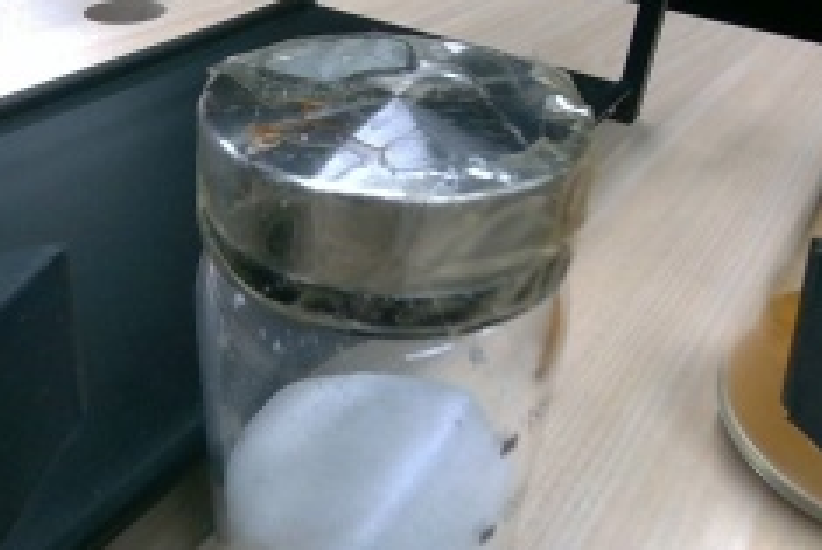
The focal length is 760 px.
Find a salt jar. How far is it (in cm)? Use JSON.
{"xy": [383, 369], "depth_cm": 9.6}
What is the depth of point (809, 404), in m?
0.092
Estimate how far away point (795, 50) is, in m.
0.427
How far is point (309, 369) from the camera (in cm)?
9.8
